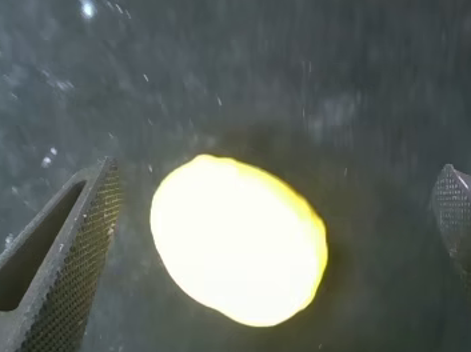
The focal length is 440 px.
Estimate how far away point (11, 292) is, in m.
0.084
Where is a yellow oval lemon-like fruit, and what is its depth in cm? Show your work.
Location: (239, 235)
Edge pixels: (154, 198), (319, 280)
Span in pixels = √((319 - 154)² + (280 - 198)²) = 184 px
True span ≈ 7.6 cm
Distance = focal length × true span / span in pixels = 440 × 7.6 / 184 = 18.2 cm
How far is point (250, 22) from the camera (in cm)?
19.8
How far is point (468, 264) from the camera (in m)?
0.109
